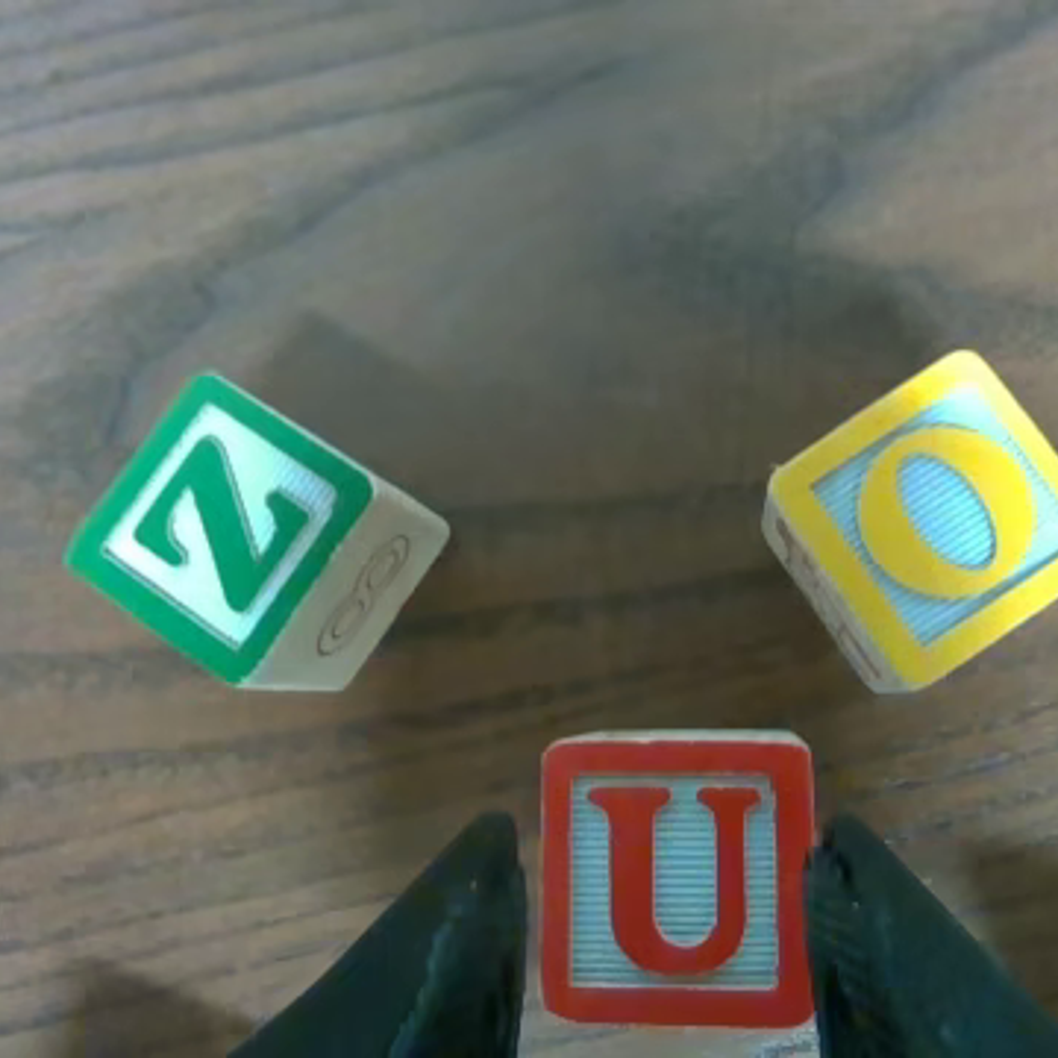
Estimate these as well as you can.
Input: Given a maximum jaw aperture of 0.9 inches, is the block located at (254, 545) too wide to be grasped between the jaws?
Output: Yes
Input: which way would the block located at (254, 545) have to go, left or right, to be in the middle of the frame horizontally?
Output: right
